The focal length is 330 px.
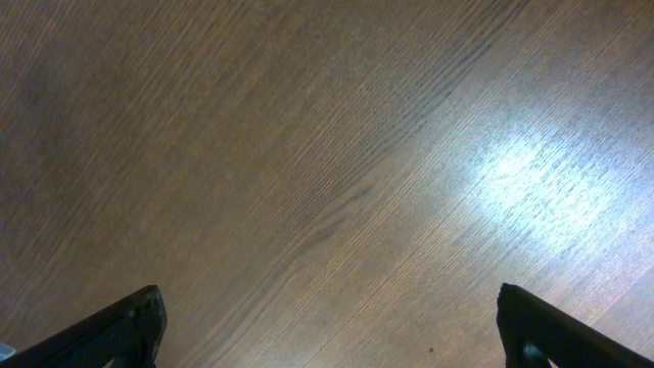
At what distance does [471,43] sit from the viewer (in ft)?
0.898

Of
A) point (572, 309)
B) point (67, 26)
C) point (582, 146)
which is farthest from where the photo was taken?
point (572, 309)

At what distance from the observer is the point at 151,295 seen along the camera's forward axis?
0.298 feet

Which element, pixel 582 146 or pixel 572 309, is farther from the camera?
pixel 572 309

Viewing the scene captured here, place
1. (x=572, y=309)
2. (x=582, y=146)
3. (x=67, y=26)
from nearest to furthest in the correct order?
1. (x=67, y=26)
2. (x=582, y=146)
3. (x=572, y=309)

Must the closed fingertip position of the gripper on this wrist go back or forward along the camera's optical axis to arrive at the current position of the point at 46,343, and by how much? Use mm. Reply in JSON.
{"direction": "back", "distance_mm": 30}

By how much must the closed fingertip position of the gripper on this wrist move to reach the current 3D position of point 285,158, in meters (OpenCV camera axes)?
(-0.033, -0.055, 0.191)

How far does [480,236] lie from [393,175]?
10.5 centimetres

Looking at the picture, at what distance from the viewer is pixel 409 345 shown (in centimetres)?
33.4

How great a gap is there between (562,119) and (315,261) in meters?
0.256

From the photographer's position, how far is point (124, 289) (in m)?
0.304

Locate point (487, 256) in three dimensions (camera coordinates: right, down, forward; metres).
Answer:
(0.158, 0.070, 0.317)

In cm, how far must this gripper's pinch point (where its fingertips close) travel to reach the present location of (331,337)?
26.1

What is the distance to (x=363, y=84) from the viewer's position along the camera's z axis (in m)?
0.276

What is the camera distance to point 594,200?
311 millimetres

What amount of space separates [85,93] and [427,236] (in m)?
0.317

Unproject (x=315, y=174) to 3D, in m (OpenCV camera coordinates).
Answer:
(-0.008, -0.007, 0.290)

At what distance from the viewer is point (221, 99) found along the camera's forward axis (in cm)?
27.2

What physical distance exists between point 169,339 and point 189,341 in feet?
0.064

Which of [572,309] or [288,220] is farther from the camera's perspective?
[572,309]

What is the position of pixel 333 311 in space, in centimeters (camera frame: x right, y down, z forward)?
(0.9, 12.5, 32.1)

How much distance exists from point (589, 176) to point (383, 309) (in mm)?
229

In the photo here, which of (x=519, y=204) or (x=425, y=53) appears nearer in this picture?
(x=425, y=53)

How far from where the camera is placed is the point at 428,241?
12.22 inches

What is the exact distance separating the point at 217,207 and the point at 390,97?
177 millimetres

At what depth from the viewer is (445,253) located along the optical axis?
1.030 feet

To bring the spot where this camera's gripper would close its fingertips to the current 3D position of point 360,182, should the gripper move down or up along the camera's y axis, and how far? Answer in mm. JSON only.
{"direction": "up", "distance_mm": 35}
